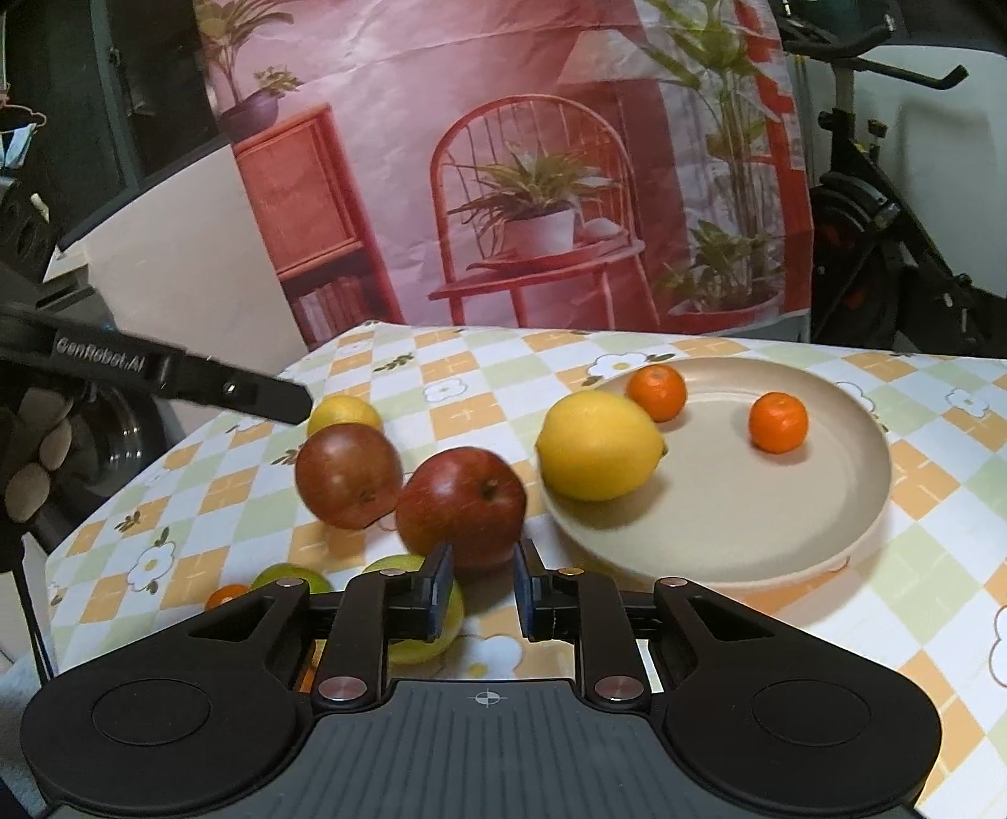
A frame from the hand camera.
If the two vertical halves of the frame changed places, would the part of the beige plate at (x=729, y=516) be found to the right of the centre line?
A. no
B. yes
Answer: A.
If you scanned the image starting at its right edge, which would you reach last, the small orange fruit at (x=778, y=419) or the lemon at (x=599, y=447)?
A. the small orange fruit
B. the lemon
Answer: B.
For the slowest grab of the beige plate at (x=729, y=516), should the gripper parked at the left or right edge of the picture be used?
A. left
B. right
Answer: A.
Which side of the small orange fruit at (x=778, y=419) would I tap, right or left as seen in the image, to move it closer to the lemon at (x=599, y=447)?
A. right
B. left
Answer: A.
